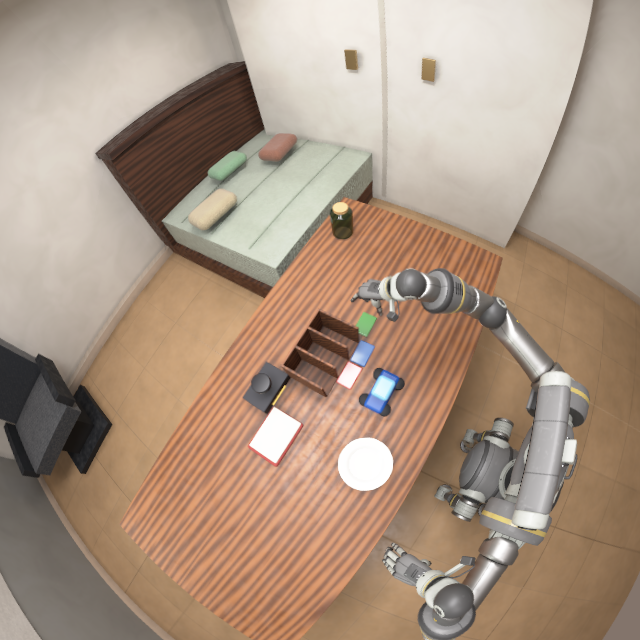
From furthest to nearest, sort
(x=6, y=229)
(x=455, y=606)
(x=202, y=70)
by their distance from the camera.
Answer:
(x=202, y=70), (x=6, y=229), (x=455, y=606)

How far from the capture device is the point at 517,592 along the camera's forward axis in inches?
39.30

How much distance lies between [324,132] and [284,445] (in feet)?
7.612

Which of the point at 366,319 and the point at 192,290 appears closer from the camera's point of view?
the point at 366,319

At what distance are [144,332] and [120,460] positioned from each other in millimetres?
1070

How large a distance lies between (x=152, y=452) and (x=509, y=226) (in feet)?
10.303

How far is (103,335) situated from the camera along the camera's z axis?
217.6cm

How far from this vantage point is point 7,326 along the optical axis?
1.320m

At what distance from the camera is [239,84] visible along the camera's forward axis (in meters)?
1.967

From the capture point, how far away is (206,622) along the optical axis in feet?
3.740

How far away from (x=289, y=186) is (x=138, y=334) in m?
1.721

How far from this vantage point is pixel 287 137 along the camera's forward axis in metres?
2.108

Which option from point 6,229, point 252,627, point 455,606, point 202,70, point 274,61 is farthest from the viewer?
point 202,70

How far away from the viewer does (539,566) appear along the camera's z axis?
3.437 ft

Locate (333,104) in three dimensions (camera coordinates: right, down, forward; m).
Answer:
(0.102, -1.632, 1.845)

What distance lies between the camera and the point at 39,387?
1507mm

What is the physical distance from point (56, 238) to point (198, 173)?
1281 mm

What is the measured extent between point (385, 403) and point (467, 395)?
101.6 cm

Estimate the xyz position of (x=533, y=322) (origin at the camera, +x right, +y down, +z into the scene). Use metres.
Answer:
(1.565, 0.018, 1.796)

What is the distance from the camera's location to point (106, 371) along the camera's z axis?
6.839 feet

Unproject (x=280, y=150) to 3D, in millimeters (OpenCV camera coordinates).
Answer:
(-307, -1318, 2046)

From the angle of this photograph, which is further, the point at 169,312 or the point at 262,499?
the point at 169,312

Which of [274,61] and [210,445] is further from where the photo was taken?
[274,61]
